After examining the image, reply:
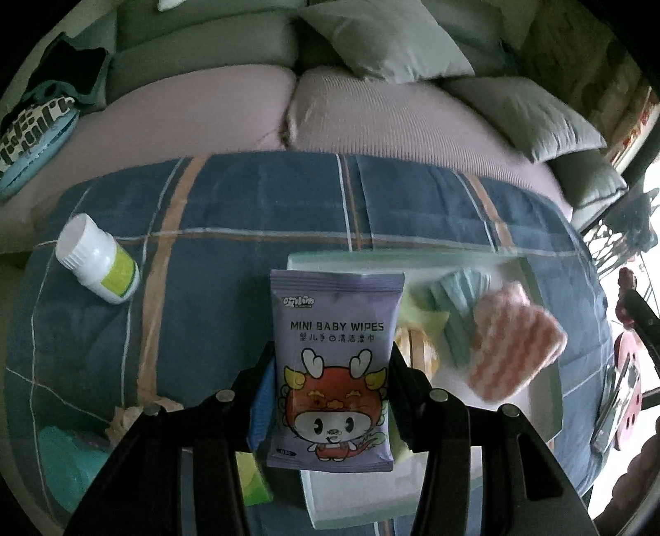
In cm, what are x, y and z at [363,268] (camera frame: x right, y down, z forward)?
(3.2, -1.4, 23.6)

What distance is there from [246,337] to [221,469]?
16.3 cm

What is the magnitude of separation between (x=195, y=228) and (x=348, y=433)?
24.4cm

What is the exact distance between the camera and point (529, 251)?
0.927 feet

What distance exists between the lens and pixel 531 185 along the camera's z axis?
1.297 feet

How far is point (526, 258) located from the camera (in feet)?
0.800

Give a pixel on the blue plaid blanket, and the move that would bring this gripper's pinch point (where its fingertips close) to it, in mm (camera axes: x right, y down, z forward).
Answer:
(248, 206), offset (-89, -119, 130)

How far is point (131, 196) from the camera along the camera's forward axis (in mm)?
259

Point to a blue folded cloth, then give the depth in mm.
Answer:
[458,305], 212 mm

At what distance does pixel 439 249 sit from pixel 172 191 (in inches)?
13.12

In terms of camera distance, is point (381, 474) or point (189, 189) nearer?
point (381, 474)

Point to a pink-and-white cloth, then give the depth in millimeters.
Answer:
(516, 351), 162 millimeters

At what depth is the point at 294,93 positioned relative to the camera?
505 mm

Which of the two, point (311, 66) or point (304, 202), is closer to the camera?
point (304, 202)

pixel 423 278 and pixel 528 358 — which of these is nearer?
pixel 528 358

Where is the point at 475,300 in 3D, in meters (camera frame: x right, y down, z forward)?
(0.139, 0.016, 0.213)

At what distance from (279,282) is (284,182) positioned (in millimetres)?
211

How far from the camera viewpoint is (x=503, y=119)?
41.0cm

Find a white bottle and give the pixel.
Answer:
[97,258]

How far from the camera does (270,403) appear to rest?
0.094 m

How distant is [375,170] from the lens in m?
0.312

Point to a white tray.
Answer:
(536, 417)
